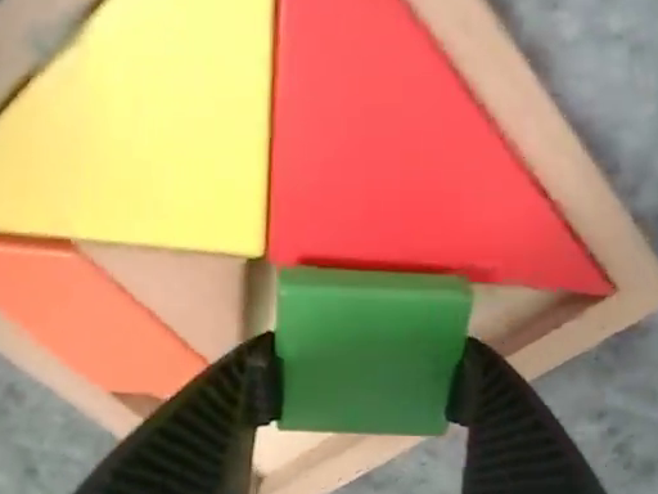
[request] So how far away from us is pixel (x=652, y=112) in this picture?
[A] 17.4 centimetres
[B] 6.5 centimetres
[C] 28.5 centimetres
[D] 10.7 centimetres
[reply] [D]
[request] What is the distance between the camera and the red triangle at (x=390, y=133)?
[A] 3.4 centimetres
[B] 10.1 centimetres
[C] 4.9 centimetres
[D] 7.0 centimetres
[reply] [B]
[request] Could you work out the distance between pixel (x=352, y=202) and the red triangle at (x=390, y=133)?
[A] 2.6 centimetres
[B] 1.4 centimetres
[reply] [B]
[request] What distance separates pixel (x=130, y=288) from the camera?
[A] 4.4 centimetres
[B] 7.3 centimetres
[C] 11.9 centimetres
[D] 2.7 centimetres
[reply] [C]
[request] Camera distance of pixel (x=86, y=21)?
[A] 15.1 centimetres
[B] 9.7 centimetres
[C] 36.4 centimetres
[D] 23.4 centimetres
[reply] [B]
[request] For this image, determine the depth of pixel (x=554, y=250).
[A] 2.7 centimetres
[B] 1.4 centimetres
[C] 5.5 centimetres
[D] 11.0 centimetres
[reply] [D]
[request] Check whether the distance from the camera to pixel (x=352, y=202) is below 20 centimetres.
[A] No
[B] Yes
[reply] [B]
